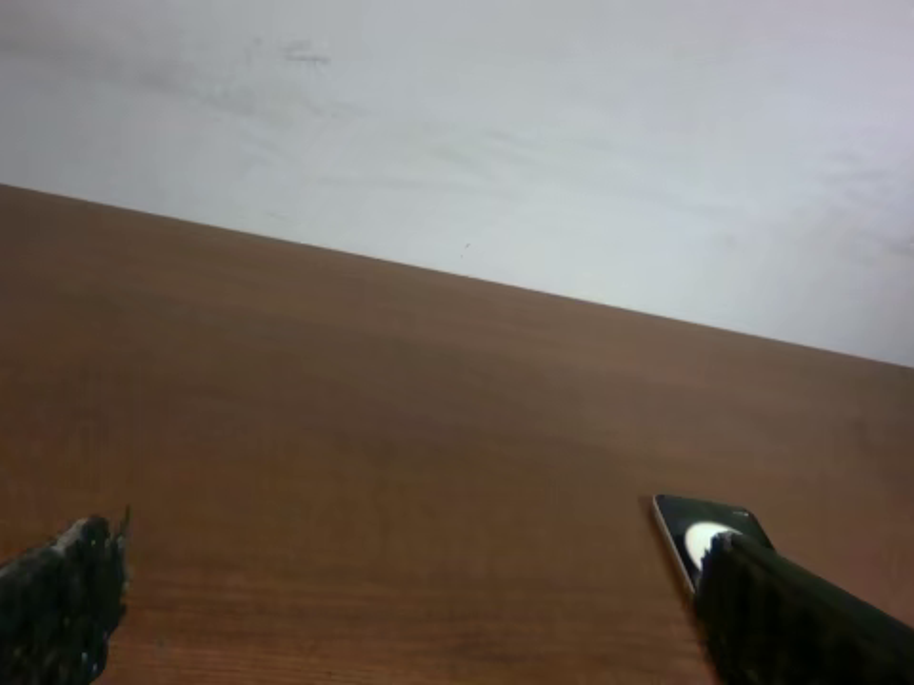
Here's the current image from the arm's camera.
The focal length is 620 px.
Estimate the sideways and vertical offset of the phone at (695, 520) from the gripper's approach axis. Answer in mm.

right 171, then down 199

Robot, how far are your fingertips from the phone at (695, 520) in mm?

348

